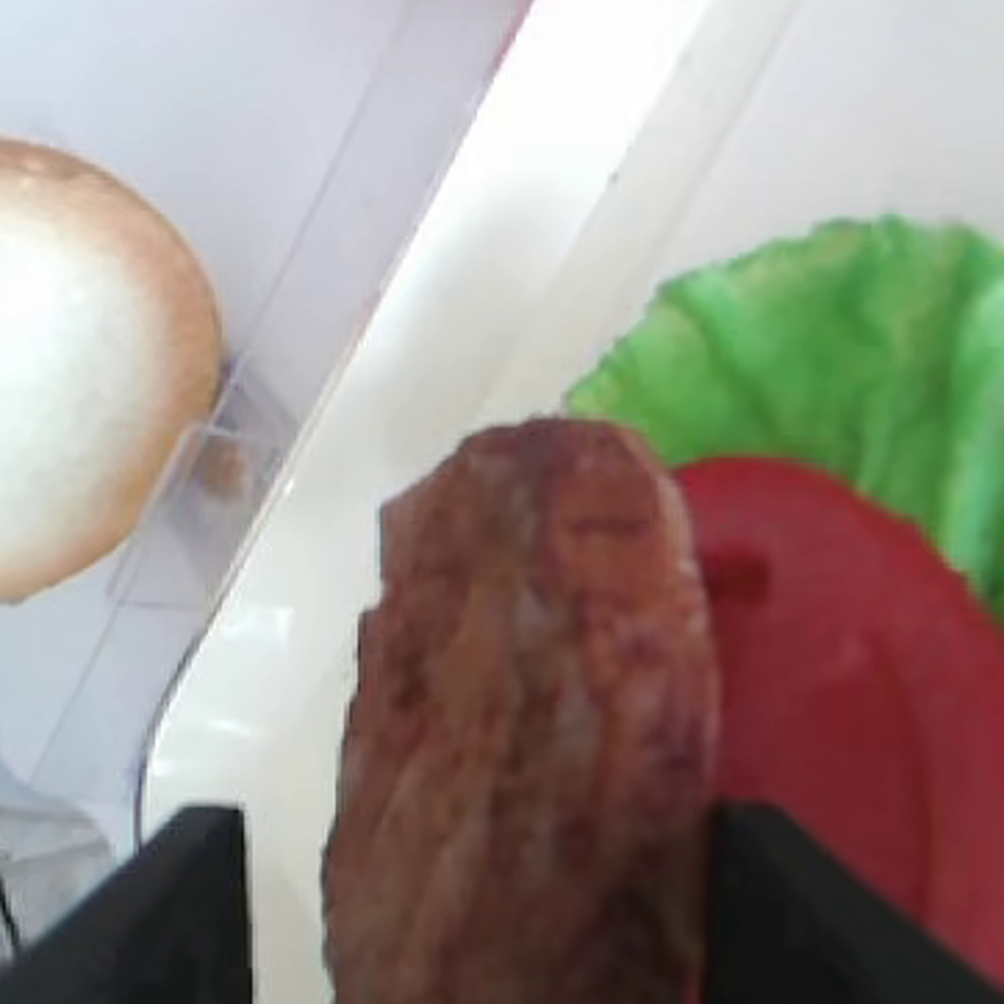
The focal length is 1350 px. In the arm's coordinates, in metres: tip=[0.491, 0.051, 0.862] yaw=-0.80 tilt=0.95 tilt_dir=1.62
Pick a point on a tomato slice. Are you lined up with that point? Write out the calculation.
Tomato slice: at (888, 719)
Where the gripper would land if lowered vertically: (474, 892)
Gap right in the picture ≈ 0.020 m
Gap up in the picture ≈ 0.017 m
Picture right, in the arm's axes = (cos(yaw), sin(yaw)) = (cos(-0.80), sin(-0.80)) = (0.697, -0.717)
Picture up, in the arm's axes = (-sin(yaw), cos(yaw)) = (0.717, 0.697)
Move = gap right × picture right + gap up × picture up = 0.020 × (0.697, -0.717) + 0.017 × (0.717, 0.697) = (0.026, -0.002) m
Target = tip + move = (0.491, 0.051) + (0.026, -0.002) = (0.517, 0.049) m
Length of the move = √(0.026² + (-0.002)²) = 0.026 m
Lined up (within 0.02 m)? 0.026 ≥ 0.02, so no
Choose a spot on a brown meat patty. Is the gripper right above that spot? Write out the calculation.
Brown meat patty: at (517, 844)
Where the gripper would land if lowered vertically: (474, 892)
Gap right in the picture ≈ 0.005 m
Gap up in the picture ≈ 0.004 m
Picture right, in the arm's axes = (cos(yaw), sin(yaw)) = (cos(-0.80), sin(-0.80)) = (0.697, -0.717)
Picture up, in the arm's axes = (-sin(yaw), cos(yaw)) = (0.717, 0.697)
Move = gap right × picture right + gap up × picture up = 0.005 × (0.697, -0.717) + 0.004 × (0.717, 0.697) = (0.006, -0.001) m
Target = tip + move = (0.491, 0.051) + (0.006, -0.001) = (0.497, 0.050) m
Length of the move = √(0.006² + (-0.001)²) = 0.006 m
Lined up (within 0.02 m)? 0.006 < 0.02, so yes
